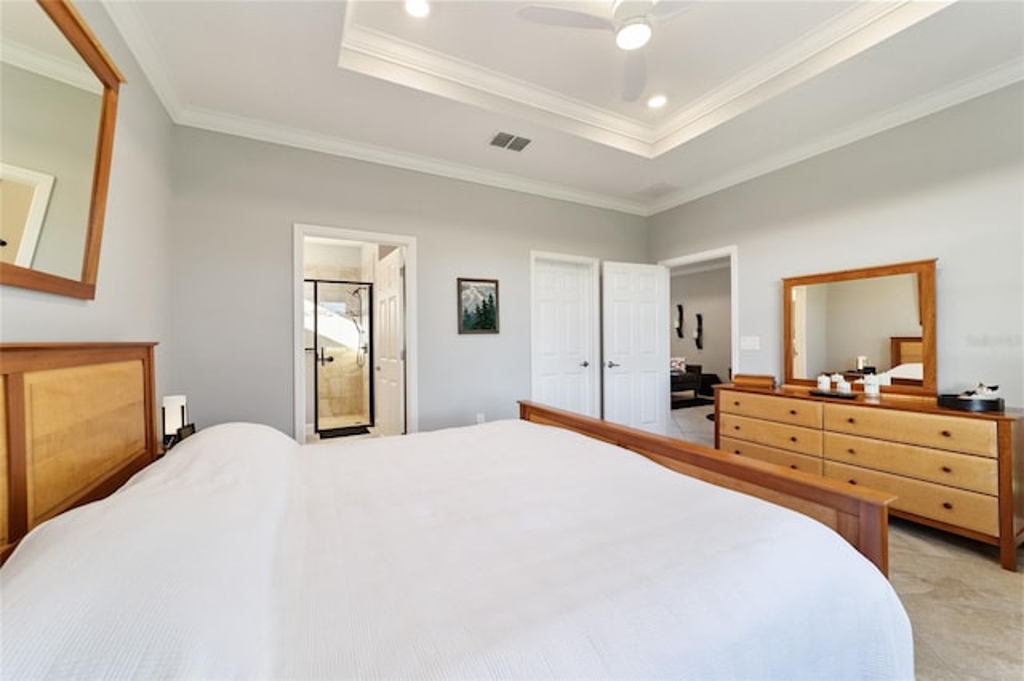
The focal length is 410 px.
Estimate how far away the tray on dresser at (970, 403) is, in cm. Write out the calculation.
Edges: (937, 401), (1004, 406)
True span: about 37.9 cm
Span in the image = sqrt((1004 - 937)^2 + (406 - 401)^2) = 67 px
Depth = focal length * true span / span in the image = 410 * 37.9 / 67 = 231.9 cm
